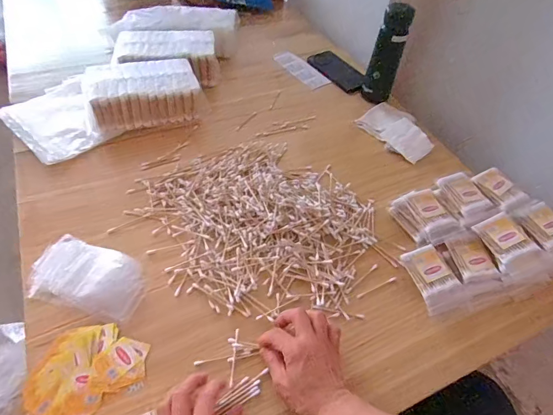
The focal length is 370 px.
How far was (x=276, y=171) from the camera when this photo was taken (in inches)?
25.40

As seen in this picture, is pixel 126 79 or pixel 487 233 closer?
pixel 487 233

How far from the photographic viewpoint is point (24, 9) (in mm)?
975

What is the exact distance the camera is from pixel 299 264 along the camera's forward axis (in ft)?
1.72

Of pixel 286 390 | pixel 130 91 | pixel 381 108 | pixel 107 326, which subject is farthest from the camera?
pixel 381 108

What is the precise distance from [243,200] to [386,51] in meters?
0.41

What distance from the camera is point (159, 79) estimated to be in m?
0.69

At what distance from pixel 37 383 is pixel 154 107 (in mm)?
467

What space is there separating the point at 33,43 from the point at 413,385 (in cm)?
106.2

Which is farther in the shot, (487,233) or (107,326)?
(487,233)

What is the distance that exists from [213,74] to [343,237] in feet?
1.48

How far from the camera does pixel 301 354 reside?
0.40m

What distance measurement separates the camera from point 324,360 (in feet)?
1.34

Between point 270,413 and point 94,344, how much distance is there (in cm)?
22.0

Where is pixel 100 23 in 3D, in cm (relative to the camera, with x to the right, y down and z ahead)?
(-46.5, -48.5, 97.6)

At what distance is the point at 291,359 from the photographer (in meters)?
0.40

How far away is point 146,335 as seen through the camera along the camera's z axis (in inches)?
17.91

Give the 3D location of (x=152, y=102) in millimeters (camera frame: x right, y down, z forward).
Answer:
(-225, -190, 670)

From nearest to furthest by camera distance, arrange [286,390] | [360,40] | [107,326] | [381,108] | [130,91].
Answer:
[286,390] < [107,326] < [130,91] < [381,108] < [360,40]

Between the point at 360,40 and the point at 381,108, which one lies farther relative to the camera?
the point at 360,40

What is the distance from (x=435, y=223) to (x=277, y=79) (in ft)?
1.59

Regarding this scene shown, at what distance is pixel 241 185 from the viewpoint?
1.946 ft

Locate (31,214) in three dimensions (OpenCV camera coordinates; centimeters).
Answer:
(-36.1, 1.0, 54.6)
